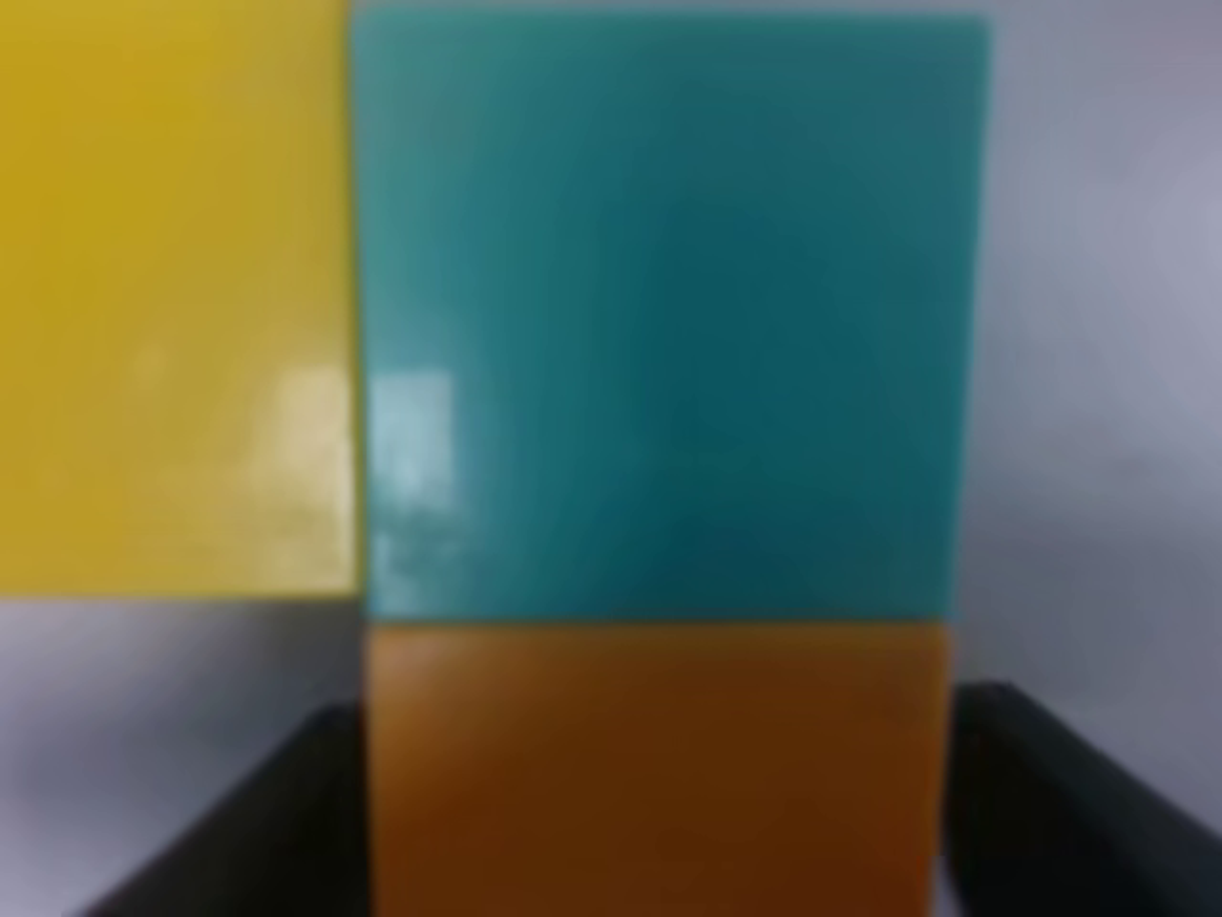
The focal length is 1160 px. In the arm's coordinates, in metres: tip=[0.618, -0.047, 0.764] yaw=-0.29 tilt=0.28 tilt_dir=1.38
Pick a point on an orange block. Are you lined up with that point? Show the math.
Orange block: pixel (659, 765)
Where the gripper would land: (639, 749)
Gap right in the image ≈ 0.001 m
Gap up in the image ≈ 0.009 m
Image right, in the arm's axes = (cos(yaw), sin(yaw)) = (cos(-0.29), sin(-0.29)) = (0.958, -0.286)
Image up, in the arm's axes = (-sin(yaw), cos(yaw)) = (0.286, 0.958)
Move = gap right × image right + gap up × image up = 0.001 × (0.958, -0.286) + 0.009 × (0.286, 0.958) = (0.004, 0.008) m
New position = tip + move = (0.618, -0.047) + (0.004, 0.008) = (0.622, -0.039) m
Length of the move = √(0.004² + 0.008²) = 0.009 m
Lined up (within 0.02 m)? 0.009 < 0.02, so yes
